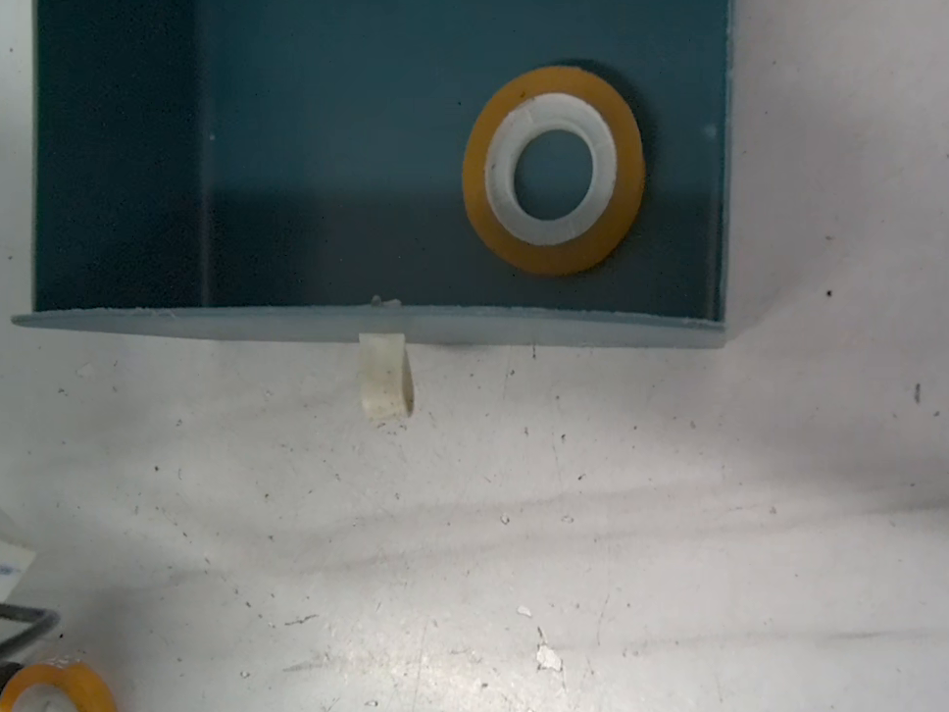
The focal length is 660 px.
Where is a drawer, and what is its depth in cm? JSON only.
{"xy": [359, 52], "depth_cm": 21.7}
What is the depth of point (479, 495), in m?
0.211
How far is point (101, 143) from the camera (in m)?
0.194
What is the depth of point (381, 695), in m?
0.222
